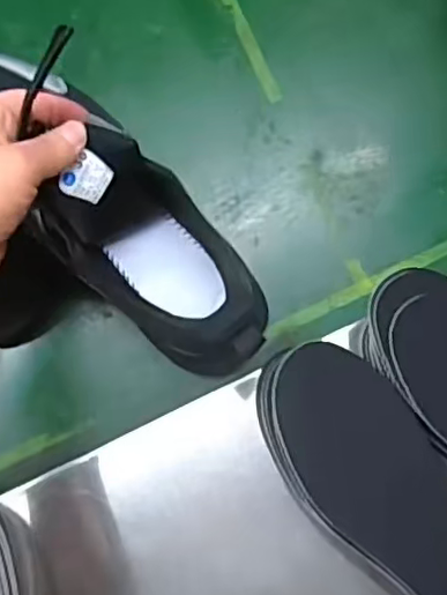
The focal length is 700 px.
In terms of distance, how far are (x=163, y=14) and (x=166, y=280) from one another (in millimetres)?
198

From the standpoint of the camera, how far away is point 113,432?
47.2 centimetres

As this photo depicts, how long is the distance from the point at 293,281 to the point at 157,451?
20.1cm

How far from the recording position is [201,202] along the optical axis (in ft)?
1.647

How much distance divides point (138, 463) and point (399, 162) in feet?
1.076

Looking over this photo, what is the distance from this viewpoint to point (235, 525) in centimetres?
56.4

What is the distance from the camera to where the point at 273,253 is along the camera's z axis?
19.71 inches

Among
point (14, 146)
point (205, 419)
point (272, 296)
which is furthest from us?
point (205, 419)

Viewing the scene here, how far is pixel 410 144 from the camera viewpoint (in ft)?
1.681

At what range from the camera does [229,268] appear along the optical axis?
0.415 m

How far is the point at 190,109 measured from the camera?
20.11 inches

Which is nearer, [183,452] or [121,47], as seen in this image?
[121,47]

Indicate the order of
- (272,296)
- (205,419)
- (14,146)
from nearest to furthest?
(14,146) < (272,296) < (205,419)

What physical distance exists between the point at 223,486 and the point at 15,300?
233mm

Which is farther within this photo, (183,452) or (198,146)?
(183,452)

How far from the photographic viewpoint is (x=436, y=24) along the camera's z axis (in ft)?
1.705

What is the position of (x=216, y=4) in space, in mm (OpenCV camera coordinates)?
(-4, -216, 520)

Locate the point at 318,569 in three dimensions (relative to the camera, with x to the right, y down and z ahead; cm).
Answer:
(7.4, 21.0, 53.1)

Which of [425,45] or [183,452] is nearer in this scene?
[425,45]

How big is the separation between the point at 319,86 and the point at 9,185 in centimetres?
27.0

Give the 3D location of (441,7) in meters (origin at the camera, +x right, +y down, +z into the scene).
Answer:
(0.165, -0.218, 0.520)

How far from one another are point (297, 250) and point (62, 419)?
0.681ft

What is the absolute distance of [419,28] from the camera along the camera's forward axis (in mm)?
521
